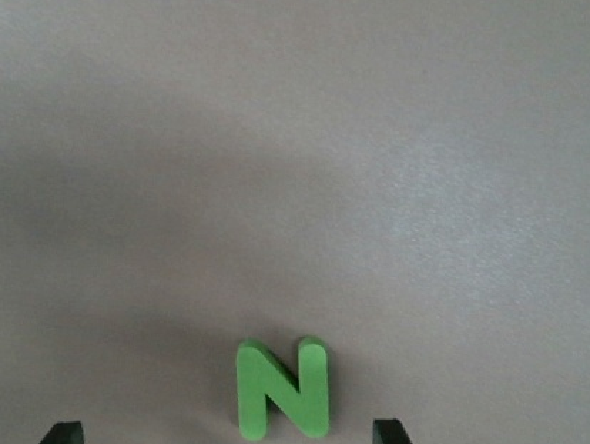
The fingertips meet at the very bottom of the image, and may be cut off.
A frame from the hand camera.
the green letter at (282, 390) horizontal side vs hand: Right.
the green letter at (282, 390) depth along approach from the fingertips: 1.5cm.
